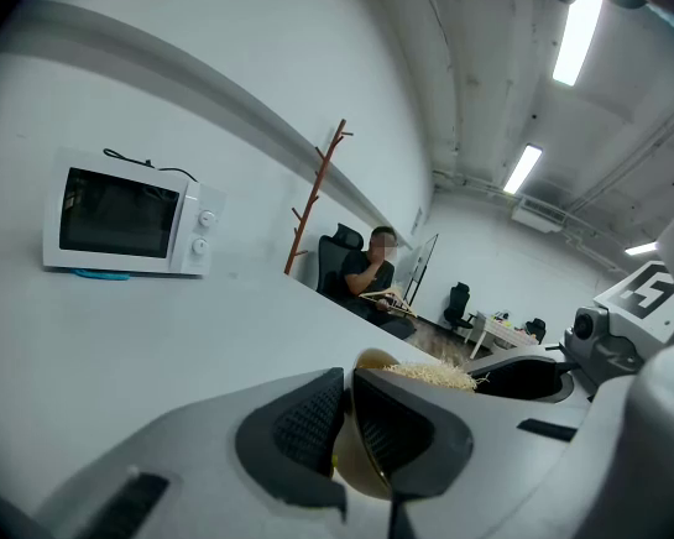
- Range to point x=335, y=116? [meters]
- 1.039 meters.
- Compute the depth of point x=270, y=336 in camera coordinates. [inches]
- 14.3 inches.
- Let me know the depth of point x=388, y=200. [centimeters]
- 214.2 centimeters.
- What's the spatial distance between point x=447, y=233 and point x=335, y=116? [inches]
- 148.6 inches.
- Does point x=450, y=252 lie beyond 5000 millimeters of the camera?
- No.
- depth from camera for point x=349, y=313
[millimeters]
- 666 millimeters.
